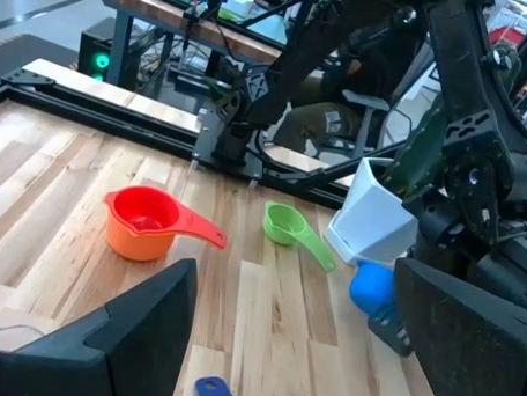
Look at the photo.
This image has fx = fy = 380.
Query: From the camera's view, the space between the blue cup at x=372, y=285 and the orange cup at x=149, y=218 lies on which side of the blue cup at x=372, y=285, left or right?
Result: left
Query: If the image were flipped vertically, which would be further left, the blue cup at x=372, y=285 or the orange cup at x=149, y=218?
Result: the orange cup
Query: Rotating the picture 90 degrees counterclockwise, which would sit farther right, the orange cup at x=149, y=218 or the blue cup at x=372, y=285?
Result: the blue cup
